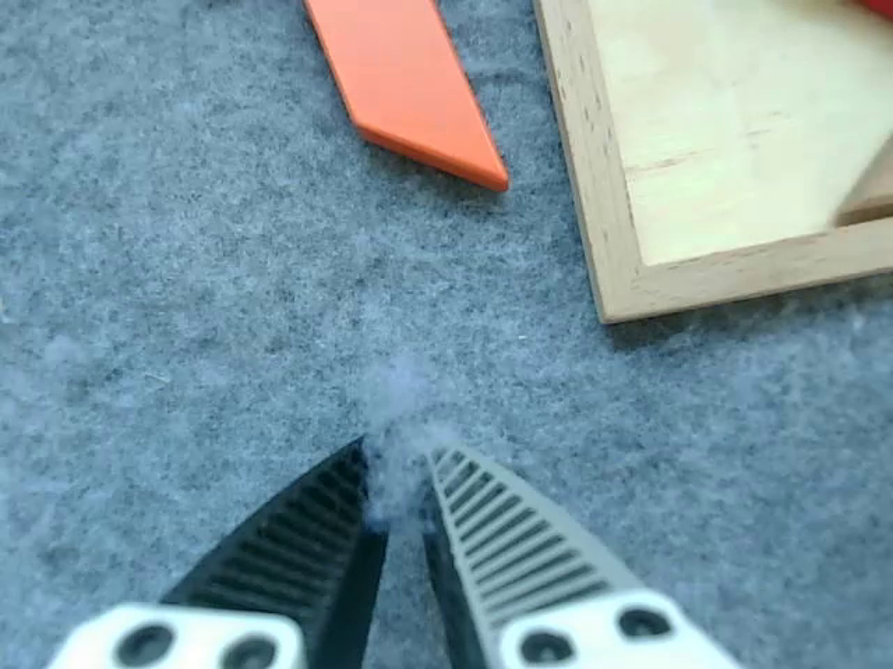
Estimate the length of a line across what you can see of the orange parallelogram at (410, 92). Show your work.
Actual size: about 2.5 cm
Edge pixels: (351, 118), (464, 70)
Size in pixels = sqrt((464 - 351)^2 + (118 - 70)^2) = 123 px
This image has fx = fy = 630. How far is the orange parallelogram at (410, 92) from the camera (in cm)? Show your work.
Depth = focal length * actual size / size in pixels = 630 * 2.5 / 123 = 12.8 cm
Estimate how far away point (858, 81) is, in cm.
12.5
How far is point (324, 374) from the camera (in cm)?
13.5
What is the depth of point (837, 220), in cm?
12.3
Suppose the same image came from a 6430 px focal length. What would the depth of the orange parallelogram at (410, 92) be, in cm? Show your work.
Depth = focal length * actual size / size in pixels = 6430 * 2.5 / 123 = 130.7 cm
